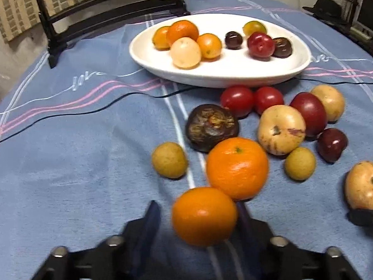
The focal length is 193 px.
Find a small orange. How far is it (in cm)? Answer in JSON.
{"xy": [204, 221], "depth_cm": 9.7}
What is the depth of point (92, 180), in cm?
14.5
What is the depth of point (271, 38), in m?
0.209
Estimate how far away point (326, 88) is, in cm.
16.5
